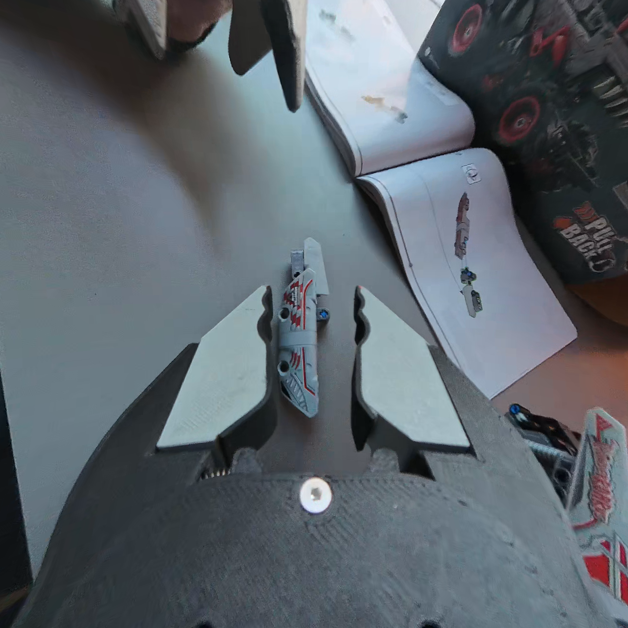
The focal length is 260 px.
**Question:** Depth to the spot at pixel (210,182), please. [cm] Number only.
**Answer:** 17.9

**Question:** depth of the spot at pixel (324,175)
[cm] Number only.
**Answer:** 20.2

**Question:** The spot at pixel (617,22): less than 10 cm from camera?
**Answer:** no

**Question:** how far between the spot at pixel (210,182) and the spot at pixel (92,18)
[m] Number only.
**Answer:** 0.147

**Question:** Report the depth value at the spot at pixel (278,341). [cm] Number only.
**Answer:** 16.4

